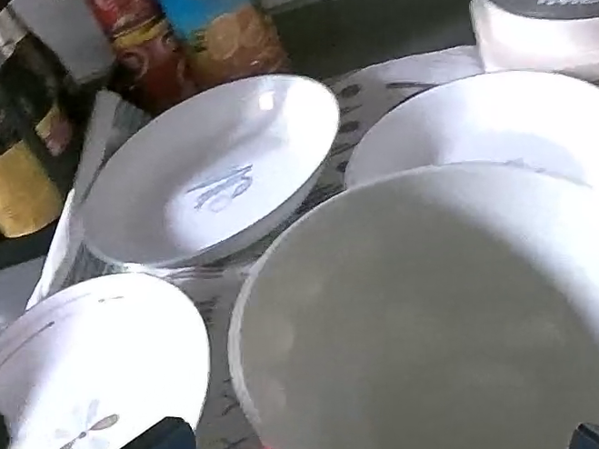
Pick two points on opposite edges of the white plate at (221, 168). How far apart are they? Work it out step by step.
Actual size: about 20.4 cm
Edge pixels: (88, 246), (336, 104)
Size in the image = sqrt((336 - 88)^2 + (246 - 104)^2) = 286 px
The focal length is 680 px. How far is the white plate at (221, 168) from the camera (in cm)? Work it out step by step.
Distance from the camera = focal length * actual size / size in the image = 680 * 20.4 / 286 = 48.5 cm
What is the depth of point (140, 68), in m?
0.565
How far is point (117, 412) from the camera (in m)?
0.371
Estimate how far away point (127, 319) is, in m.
0.404
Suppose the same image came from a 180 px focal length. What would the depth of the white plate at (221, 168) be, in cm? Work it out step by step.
Distance from the camera = focal length * actual size / size in the image = 180 * 20.4 / 286 = 12.8 cm
